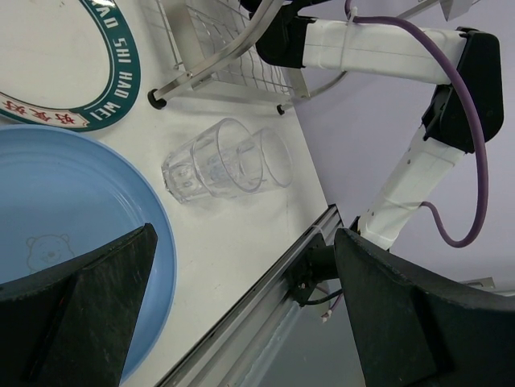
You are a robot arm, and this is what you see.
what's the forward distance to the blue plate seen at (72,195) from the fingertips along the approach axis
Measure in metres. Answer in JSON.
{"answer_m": 0.080}

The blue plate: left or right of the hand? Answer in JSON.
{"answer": "left"}

